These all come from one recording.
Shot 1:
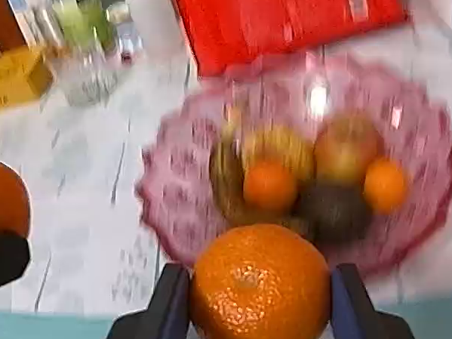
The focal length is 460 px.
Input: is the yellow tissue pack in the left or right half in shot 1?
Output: left
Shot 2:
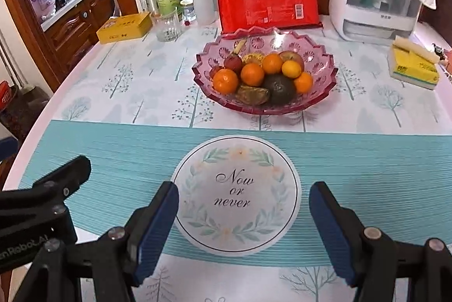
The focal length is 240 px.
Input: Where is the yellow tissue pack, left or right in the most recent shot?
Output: left
